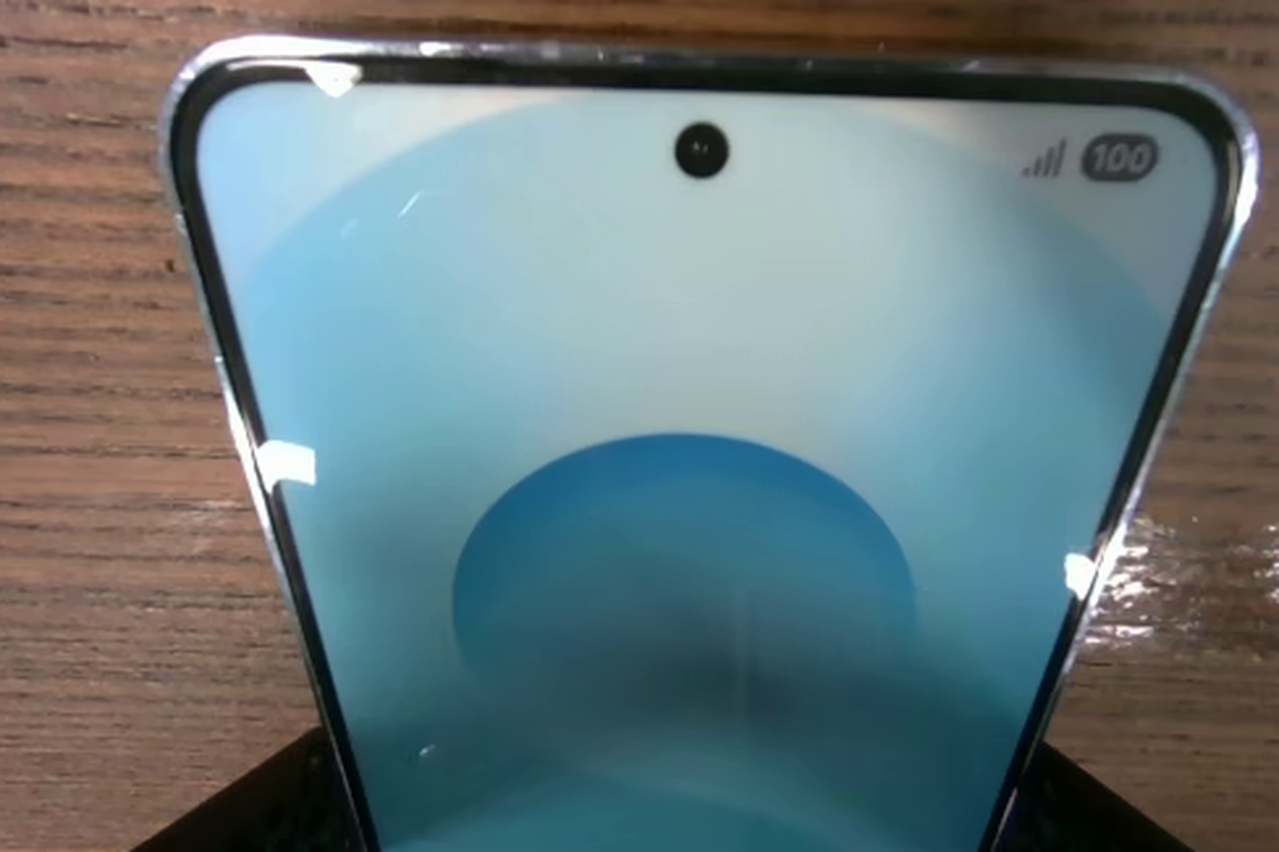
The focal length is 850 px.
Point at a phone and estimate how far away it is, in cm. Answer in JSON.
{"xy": [703, 331], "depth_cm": 5.9}
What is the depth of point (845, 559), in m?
0.069
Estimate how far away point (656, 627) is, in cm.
7.3
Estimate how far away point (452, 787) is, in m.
0.083
